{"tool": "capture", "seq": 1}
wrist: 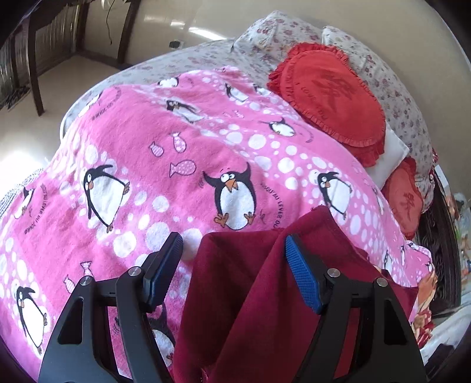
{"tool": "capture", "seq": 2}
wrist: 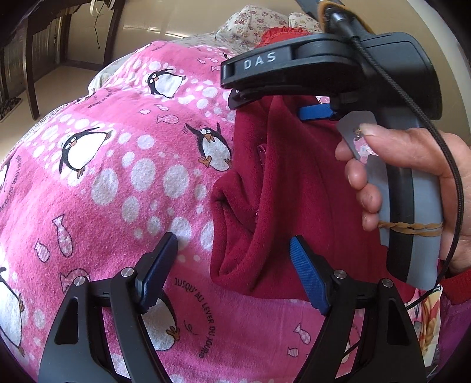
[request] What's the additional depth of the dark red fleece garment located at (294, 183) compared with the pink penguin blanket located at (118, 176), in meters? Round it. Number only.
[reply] 0.03
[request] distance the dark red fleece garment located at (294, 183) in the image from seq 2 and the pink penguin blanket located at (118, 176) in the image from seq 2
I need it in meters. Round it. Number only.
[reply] 0.13
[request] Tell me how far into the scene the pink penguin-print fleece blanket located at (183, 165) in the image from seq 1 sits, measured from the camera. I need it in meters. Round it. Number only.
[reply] 0.14
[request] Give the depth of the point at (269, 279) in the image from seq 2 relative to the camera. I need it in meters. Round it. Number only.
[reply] 0.11
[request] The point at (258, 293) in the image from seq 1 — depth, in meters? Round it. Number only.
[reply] 0.10
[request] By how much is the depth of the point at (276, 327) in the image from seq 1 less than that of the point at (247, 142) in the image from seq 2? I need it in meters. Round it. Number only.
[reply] 0.05
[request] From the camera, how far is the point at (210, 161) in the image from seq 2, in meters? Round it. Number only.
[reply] 0.14
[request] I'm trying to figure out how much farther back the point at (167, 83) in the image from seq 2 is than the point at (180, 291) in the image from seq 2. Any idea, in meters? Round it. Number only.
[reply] 0.09
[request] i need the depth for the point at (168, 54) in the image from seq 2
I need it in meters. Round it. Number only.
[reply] 0.19
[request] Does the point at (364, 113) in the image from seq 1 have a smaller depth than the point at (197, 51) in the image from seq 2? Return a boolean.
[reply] False
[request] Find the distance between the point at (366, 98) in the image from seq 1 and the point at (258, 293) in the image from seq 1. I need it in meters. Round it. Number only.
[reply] 0.59
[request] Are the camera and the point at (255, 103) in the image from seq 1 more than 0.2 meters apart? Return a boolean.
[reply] True
